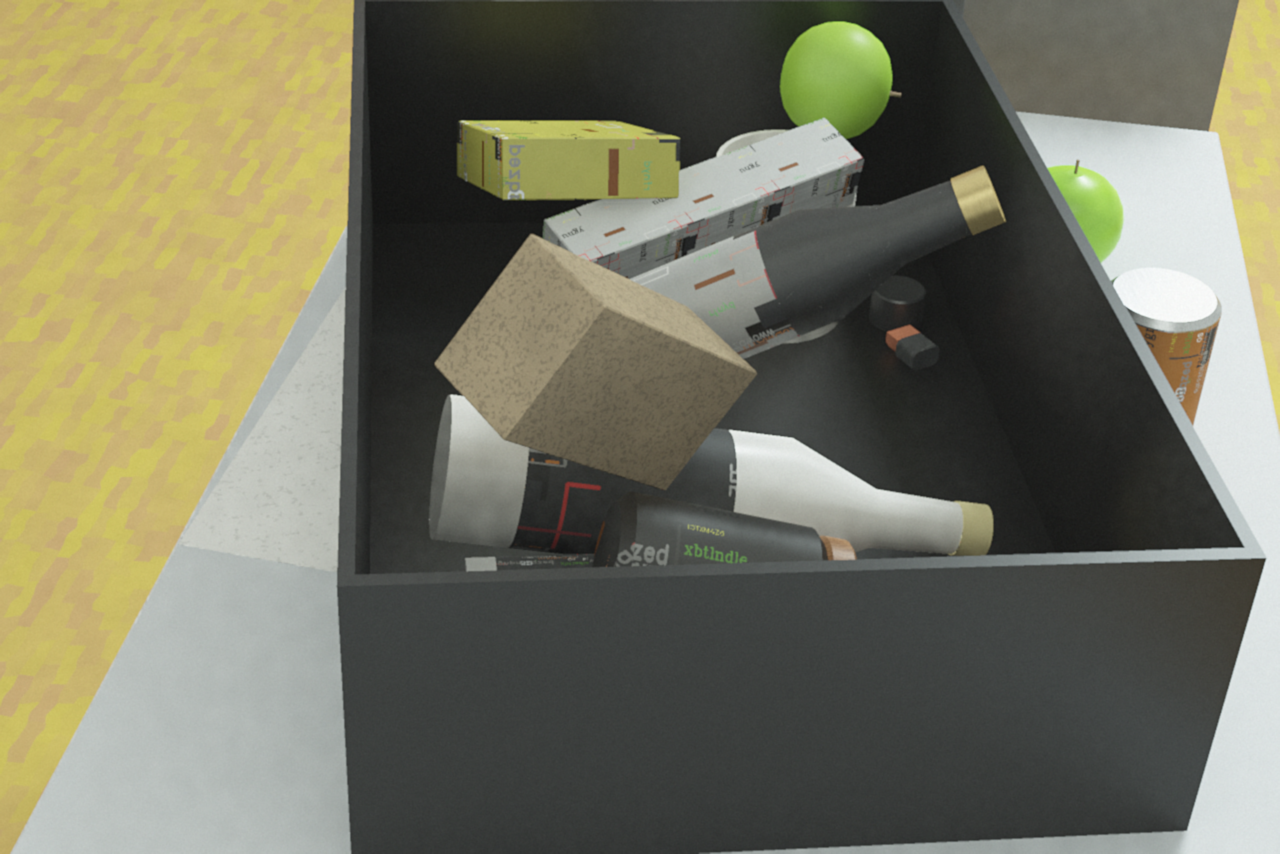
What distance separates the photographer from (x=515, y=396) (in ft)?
2.90

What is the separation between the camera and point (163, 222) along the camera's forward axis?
2.96m

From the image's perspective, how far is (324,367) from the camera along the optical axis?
49.64 inches

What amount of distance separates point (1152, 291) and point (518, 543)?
0.40 meters

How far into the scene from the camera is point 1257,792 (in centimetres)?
99.4

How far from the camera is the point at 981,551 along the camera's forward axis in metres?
1.10

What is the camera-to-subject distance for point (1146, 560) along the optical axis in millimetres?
867

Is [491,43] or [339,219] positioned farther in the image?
[339,219]

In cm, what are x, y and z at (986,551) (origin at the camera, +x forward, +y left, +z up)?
(109.6, -18.9, -6.8)

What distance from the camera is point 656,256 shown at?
1165 millimetres

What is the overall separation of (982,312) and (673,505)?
1.287 ft

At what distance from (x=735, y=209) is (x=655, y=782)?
15.48 inches

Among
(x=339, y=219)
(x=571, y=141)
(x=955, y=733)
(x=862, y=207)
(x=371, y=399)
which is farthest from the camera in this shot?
(x=339, y=219)

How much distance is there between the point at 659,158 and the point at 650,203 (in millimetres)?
26

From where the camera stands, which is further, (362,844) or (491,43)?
(491,43)

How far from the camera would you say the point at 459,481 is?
1.01 meters

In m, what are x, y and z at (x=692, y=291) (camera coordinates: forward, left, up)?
(1.007, -0.026, 0.068)
